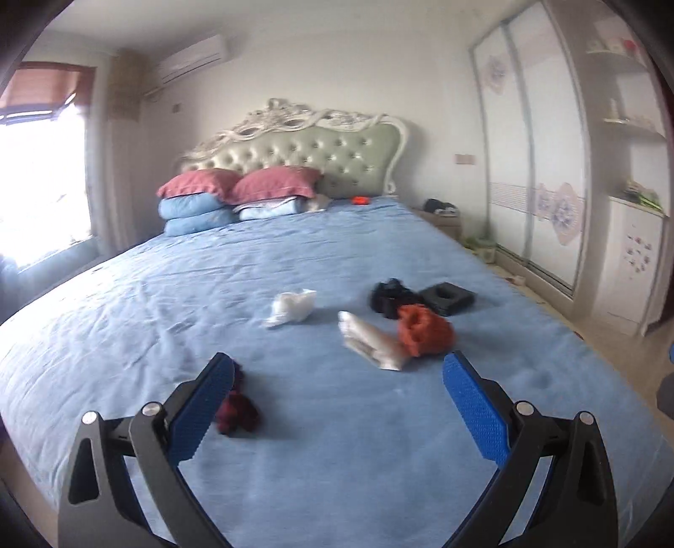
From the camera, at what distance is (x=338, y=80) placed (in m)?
1.709

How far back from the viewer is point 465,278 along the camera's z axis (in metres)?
0.459

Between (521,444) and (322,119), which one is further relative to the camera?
(322,119)

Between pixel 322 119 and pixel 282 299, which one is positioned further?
pixel 322 119

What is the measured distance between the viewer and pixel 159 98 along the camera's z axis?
1.720m

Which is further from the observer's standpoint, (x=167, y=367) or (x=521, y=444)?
(x=167, y=367)

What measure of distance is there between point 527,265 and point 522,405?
1967mm

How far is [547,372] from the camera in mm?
196

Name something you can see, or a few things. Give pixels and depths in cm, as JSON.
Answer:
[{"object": "white wrapper", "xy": [371, 342], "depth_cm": 25.3}, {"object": "blue bed", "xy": [295, 261], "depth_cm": 63.5}, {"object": "white crumpled tissue", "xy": [292, 307], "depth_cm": 34.7}, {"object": "tufted headboard", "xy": [312, 156], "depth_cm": 188.8}, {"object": "black square tray", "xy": [447, 297], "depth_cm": 36.6}]

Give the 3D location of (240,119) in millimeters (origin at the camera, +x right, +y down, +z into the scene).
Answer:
(-868, -1440, 1848)

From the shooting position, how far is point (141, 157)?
1798 millimetres

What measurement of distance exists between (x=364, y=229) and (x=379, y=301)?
0.641m

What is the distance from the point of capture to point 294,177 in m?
1.562

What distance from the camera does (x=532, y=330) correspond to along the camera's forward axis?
0.273 metres

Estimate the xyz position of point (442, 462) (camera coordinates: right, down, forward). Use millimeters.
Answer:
(73, 126, 139)

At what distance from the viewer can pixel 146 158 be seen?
188.1 centimetres

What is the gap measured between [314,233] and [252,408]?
78.3cm

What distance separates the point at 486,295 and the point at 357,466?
1.152 feet
